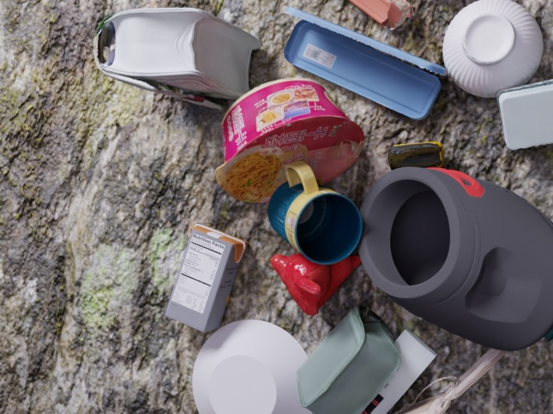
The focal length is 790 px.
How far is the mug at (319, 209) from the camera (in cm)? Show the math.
Edges: (277, 188), (354, 251)
True span ≈ 11.7 cm
Apparent span = √((354 - 277)² + (251 - 188)²) = 99 px
Distance = focal length · true span / apparent span = 790 · 11.7 / 99 = 93.4 cm
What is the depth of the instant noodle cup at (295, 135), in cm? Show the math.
Edges: (223, 140), (364, 140)
True span ≈ 16.9 cm
Apparent span = 364 - 223 = 141 px
Distance = focal length · true span / apparent span = 790 · 16.9 / 141 = 94.7 cm
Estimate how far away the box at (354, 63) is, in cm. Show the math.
Edges: (289, 37), (437, 97)
True span ≈ 19.5 cm
Apparent span = √((437 - 289)² + (97 - 37)²) = 160 px
Distance = focal length · true span / apparent span = 790 · 19.5 / 160 = 96.3 cm
